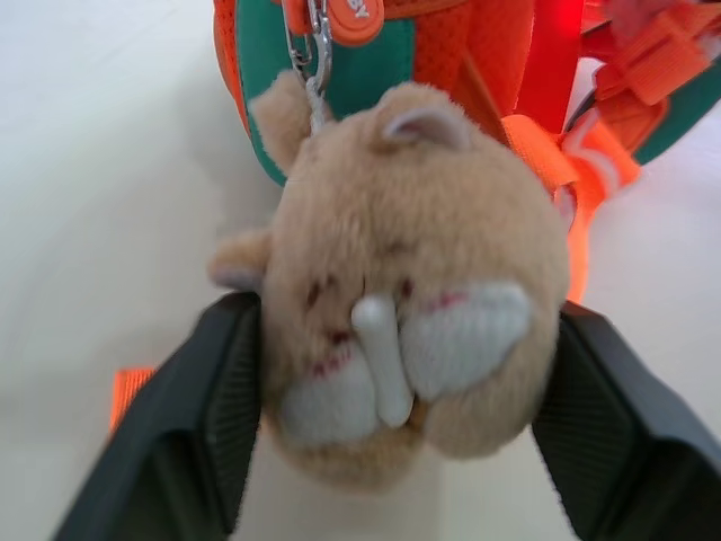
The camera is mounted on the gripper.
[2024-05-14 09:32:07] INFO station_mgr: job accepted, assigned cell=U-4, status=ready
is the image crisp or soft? Soft, a bit blurry
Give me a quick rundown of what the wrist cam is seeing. A tan plush animal with a white bone-shaped piece on its face sits between two dark gripper fingers. It's clipped to an orange and green fabric item, likely a bag, at the top of the frame. Everything is over a plain whitish surface.
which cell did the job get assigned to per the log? U-4
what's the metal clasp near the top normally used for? Clipping things together
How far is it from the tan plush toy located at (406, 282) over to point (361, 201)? 1.6 cm
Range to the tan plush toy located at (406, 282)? 7.6 cm
